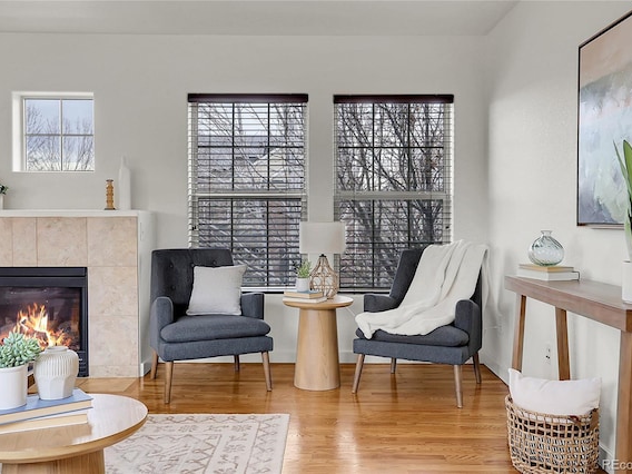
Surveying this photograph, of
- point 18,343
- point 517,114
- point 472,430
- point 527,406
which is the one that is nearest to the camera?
point 18,343

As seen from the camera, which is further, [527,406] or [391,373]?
[391,373]

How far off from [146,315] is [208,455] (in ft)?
6.08

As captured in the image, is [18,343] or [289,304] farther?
[289,304]

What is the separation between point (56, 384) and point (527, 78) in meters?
3.26

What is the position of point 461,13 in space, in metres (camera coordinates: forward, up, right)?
(4.16, 1.58, 1.03)

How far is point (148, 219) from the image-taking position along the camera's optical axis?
4.52 m

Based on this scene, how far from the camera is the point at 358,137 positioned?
15.6 ft

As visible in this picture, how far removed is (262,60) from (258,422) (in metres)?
2.81

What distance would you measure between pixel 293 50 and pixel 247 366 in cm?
253

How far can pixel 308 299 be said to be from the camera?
13.3 ft

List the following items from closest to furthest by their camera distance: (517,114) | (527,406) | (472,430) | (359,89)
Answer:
(527,406), (472,430), (517,114), (359,89)

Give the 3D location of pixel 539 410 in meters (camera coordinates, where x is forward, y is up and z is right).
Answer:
(2.59, -0.76, 0.98)

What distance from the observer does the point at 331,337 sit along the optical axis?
405cm

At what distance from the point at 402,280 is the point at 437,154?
1.13 metres

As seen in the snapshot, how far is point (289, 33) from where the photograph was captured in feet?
15.2

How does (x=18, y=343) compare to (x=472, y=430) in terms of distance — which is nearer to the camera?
(x=18, y=343)

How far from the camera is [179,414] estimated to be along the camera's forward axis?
343cm

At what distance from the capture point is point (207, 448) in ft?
9.50

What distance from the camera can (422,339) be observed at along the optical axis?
3.69 metres

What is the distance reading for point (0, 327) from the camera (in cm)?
434

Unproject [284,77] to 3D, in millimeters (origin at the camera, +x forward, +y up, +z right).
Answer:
(4692, 1274, -253)

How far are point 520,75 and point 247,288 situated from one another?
256 centimetres
